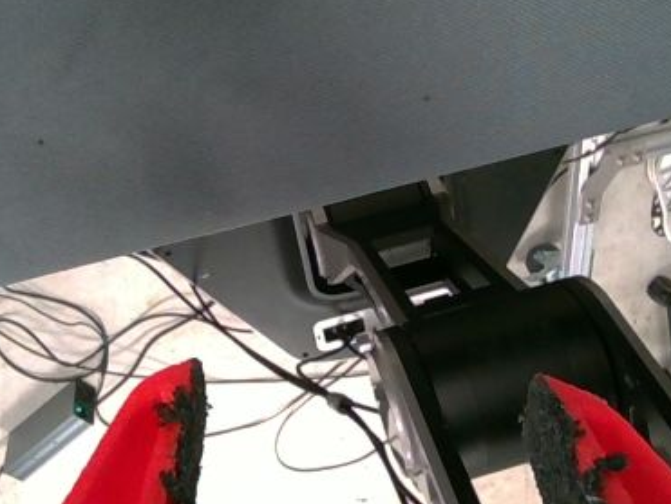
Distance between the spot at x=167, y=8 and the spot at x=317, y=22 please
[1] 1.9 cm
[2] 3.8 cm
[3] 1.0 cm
[2]

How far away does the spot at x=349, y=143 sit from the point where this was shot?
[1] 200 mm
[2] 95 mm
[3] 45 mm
[1]

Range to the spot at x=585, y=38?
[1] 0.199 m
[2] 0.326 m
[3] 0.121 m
[1]

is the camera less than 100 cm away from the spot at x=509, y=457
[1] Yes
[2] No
[1]

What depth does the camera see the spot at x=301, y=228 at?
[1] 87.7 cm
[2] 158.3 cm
[1]

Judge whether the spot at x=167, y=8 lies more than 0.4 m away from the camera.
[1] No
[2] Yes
[1]

